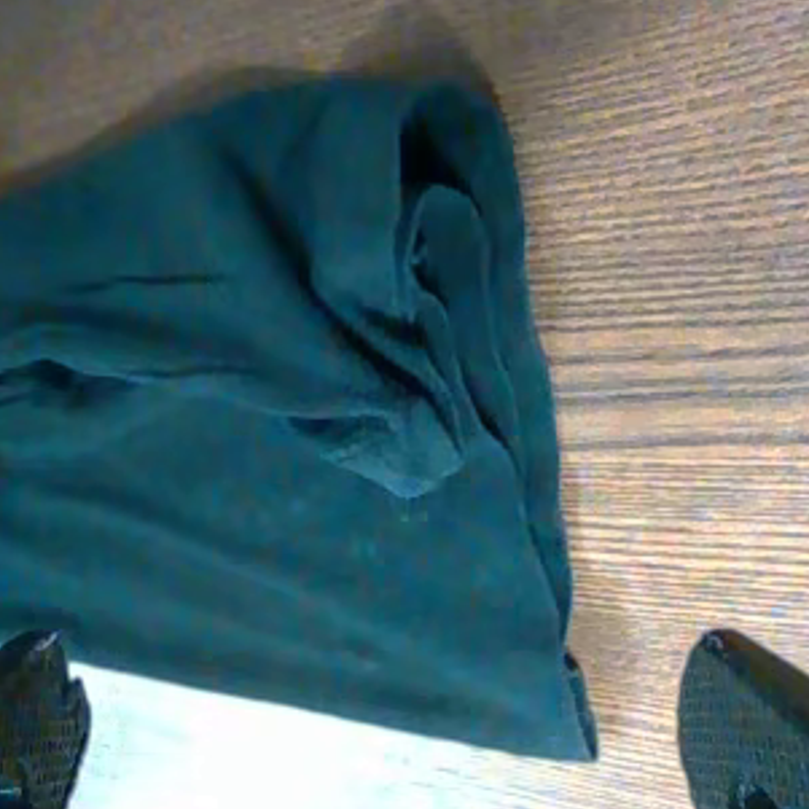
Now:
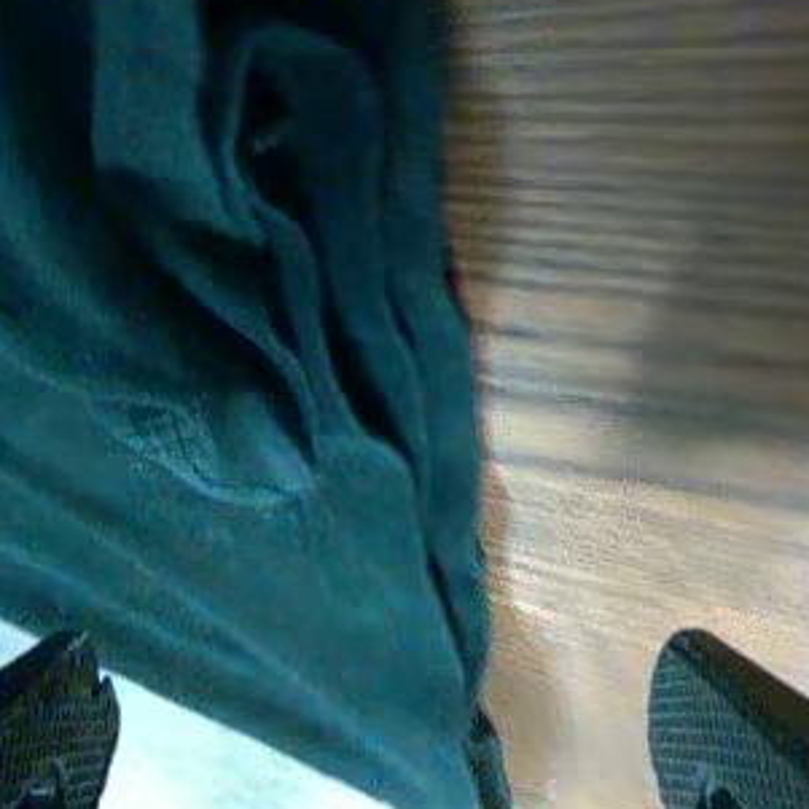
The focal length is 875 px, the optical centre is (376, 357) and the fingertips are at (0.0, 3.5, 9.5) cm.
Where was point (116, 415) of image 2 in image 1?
[329, 433]
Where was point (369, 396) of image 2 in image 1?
[486, 413]
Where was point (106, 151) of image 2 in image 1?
[326, 269]
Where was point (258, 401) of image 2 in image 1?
[429, 409]
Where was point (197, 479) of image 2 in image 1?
[383, 471]
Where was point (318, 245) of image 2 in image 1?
[451, 318]
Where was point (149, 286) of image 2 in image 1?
[351, 348]
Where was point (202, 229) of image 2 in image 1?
[378, 313]
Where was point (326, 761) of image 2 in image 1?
[445, 728]
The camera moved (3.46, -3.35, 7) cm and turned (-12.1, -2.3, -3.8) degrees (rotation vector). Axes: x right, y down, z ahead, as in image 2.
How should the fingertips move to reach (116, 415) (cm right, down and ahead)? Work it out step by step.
In image 1: (329, 433)
Lens distortion: small
With the camera's turn undone = (329, 433) rotated by (12.1, 2.3, 3.8) degrees = (365, 245)
Parallax in x = 365 - 116 = 249 px
Pixels from centre = 365 - 376 = -11 px
Depth = (focal length * move right - pixels from centre * move ahead) / parallax = (875 * 3.46 - (-11) * 7) / 249 = (3027.5 - (-77)) / 249 = 3104.5 / 249 = 12.5 cm
Right of the camera = (x - centre x) * depth / focal length = (116 - 376) * 12.5 / 875 = -3.7 cm
Down from the camera = (y - centre y) * depth / focal length = (415 - 357) * 12.5 / 875 = 0.8 cm
Offset = (right, down, depth) - fingertips = (-3.7, 0.8, 12.5) - (0.0, 3.5, 9.5) = (-3.7, -2.7, 3.0) cm
Between the fingers? no
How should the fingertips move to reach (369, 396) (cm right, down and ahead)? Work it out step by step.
In image 1: (486, 413)
Lens distortion: small
With the camera's turn undone = (486, 413) rotated by (12.1, 2.3, 3.8) degrees = (525, 236)
Parallax in y = 236 - 396 = -160 px
Pixels from centre = 236 - 357 = -121 px
Depth = (focal length * move down - pixels from centre * move ahead) / parallax = (875 * (-3.35) - (-121) * 7) / (-160) = (-2931.25 - (-847)) / (-160) = -2084.25 / (-160) = 13.0 cm
Right of the camera = (x - centre x) * depth / focal length = (369 - 376) * 13.0 / 875 = -0.1 cm
Down from the camera = (y - centre y) * depth / focal length = (396 - 357) * 13.0 / 875 = 0.6 cm
Offset = (right, down, depth) - fingertips = (-0.1, 0.6, 13.0) - (0.0, 3.5, 9.5) = (-0.1, -2.9, 3.5) cm
Between the fingers? no
